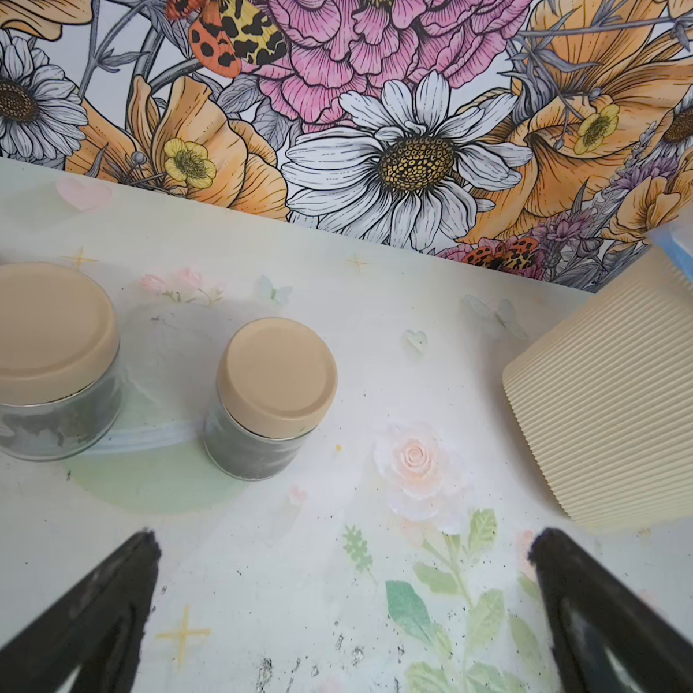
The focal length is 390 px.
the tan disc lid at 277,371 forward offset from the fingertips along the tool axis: 6.5 inches.
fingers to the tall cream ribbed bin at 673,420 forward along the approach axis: 7.9 inches.
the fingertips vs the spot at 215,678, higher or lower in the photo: Higher.
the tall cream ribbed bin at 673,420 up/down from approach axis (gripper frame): 4.8 inches down.
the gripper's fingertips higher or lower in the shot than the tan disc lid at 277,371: Lower.
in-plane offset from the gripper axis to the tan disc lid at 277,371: 2.0 inches to the left / 2.1 inches down.
